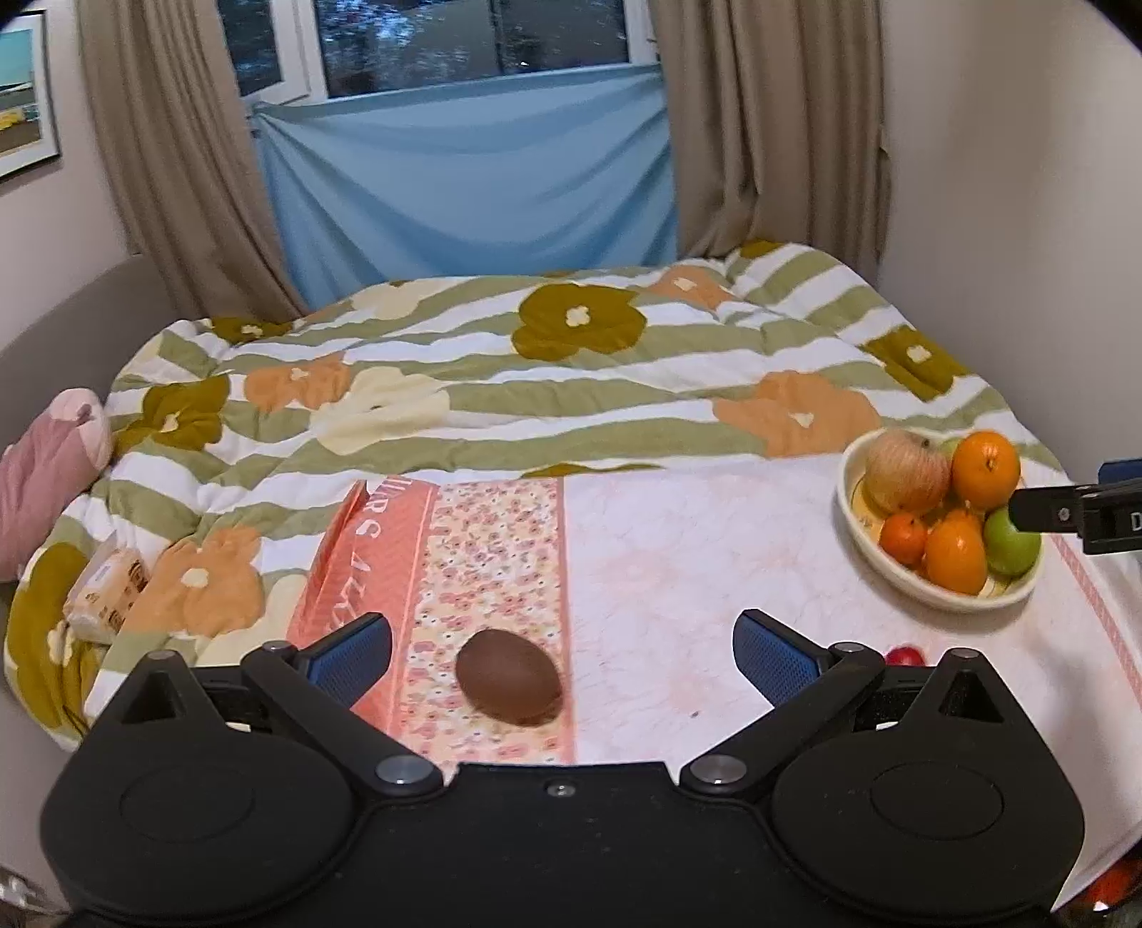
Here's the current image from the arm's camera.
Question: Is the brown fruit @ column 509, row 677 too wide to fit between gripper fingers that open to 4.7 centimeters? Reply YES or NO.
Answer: YES

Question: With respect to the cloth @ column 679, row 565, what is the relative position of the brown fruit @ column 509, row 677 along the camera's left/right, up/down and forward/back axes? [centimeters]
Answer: 11.3 to the left; 5.2 down; 8.6 back

